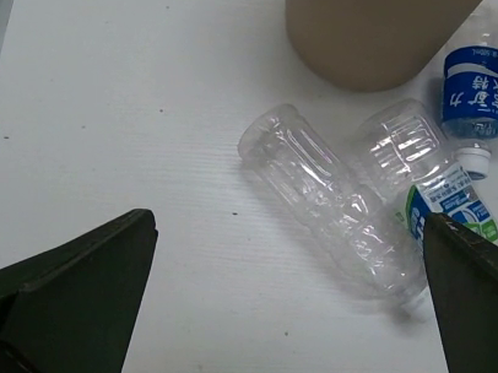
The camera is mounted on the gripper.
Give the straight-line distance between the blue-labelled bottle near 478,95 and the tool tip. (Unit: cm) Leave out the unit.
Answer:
32.0
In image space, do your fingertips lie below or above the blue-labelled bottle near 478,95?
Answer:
below
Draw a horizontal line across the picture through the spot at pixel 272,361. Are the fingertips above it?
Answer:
yes
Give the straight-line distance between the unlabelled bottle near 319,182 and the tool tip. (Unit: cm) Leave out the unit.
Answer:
28.2
